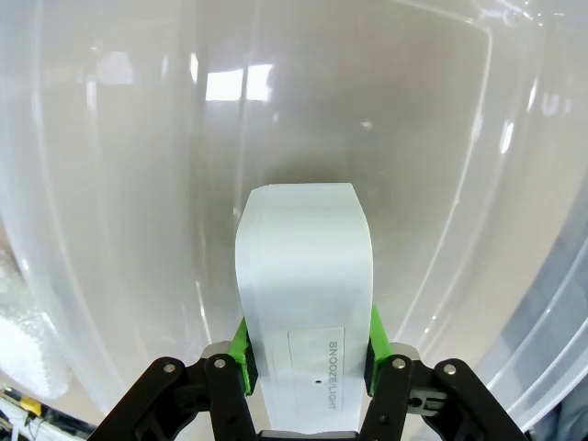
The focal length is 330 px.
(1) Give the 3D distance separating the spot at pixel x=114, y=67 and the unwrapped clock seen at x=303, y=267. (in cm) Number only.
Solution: 13.8
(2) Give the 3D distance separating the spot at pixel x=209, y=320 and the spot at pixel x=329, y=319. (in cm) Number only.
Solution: 14.2
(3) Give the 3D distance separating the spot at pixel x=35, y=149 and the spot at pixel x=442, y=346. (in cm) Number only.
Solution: 32.3
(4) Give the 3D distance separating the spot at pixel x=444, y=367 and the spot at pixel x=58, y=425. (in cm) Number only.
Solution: 115.7
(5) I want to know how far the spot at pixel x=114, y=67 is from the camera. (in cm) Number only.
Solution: 13.7
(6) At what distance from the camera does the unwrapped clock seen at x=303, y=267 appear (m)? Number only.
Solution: 0.100
